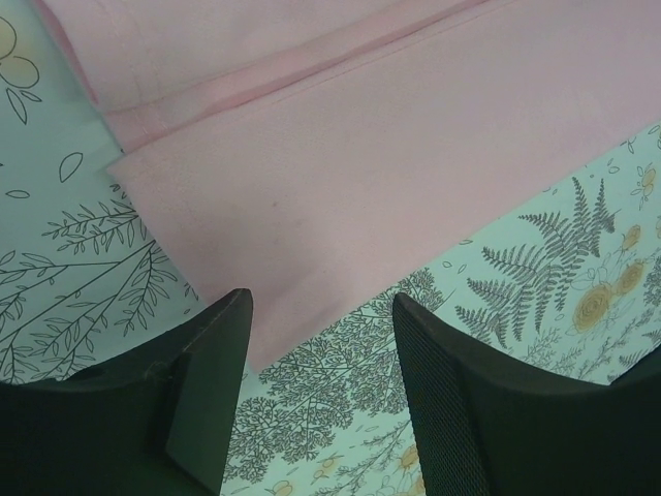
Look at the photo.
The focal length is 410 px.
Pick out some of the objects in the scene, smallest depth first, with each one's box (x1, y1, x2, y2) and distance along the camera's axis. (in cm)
pink cloth: [34, 0, 487, 152]; 12.2 cm
pink cloth: [111, 0, 661, 369]; 16.9 cm

